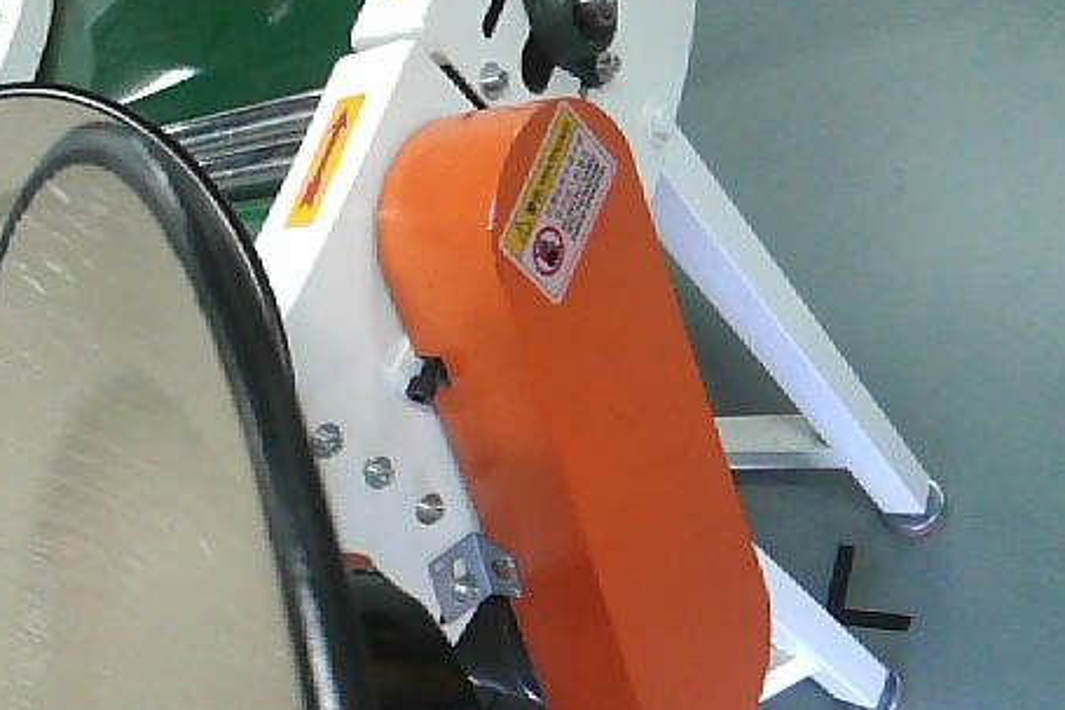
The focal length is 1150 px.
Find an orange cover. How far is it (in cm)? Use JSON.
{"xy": [574, 418], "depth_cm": 59.0}
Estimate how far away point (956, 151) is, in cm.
140.5
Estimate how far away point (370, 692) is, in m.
0.099
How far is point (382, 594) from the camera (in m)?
0.134
